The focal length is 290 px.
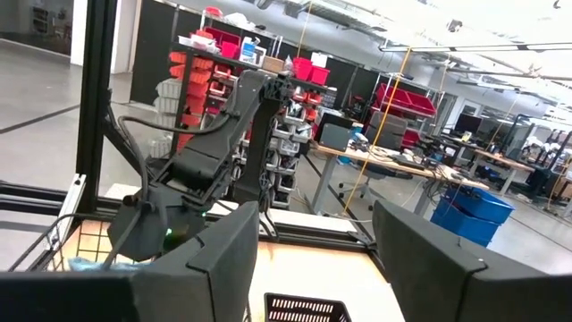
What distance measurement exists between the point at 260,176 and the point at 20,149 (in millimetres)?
2692

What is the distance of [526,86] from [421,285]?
6.221 m

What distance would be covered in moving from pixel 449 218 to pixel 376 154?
43.15 inches

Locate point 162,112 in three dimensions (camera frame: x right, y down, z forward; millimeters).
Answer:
(-1067, -414, 2438)

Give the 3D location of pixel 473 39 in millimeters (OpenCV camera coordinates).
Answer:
(2944, -1927, 4541)

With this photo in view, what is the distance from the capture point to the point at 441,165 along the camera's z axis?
9.021 ft

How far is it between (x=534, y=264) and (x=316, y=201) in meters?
2.268

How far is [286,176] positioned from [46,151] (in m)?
2.022

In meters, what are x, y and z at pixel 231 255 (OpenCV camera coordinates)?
(-0.014, 0.023, 0.072)

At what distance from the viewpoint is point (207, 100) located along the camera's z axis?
2313 millimetres

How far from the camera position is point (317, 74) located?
7.540 feet

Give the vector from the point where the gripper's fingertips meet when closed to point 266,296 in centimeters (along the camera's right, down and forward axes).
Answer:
(-4.7, 21.6, 38.9)

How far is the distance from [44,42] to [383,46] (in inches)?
216.44

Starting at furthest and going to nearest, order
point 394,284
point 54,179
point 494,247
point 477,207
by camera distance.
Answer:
point 494,247, point 477,207, point 54,179, point 394,284

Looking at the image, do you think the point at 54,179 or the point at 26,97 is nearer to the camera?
the point at 54,179

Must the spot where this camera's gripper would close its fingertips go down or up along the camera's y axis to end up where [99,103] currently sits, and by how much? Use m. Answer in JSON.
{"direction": "up", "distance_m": 0.128}

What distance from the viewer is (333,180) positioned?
137.17 inches

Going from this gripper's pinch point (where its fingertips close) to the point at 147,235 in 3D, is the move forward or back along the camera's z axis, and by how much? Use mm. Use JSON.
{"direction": "forward", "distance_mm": 194}

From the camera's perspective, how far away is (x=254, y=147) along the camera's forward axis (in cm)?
60.2

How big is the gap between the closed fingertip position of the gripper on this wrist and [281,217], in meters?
0.738

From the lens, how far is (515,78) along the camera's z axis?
4729 millimetres

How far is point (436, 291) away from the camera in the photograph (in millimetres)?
68

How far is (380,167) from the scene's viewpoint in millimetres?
3061

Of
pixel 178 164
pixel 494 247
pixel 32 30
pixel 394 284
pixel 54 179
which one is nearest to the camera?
pixel 394 284

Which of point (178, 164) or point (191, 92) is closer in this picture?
point (178, 164)

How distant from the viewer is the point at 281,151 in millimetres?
2249

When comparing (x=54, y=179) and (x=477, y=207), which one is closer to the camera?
(x=54, y=179)
